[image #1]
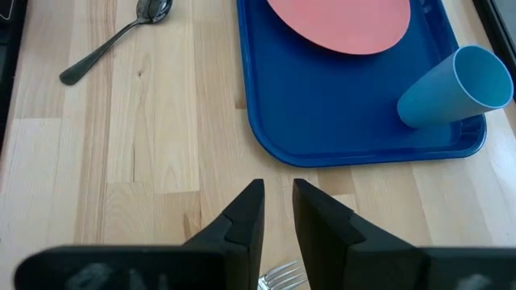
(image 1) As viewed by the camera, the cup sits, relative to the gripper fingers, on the right.
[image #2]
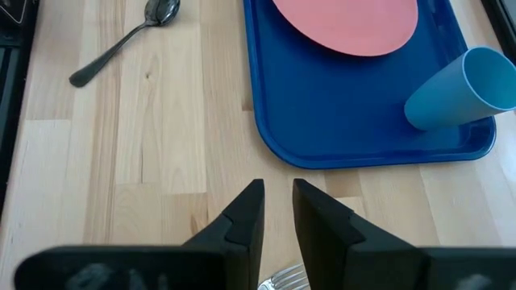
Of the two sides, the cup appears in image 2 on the right.
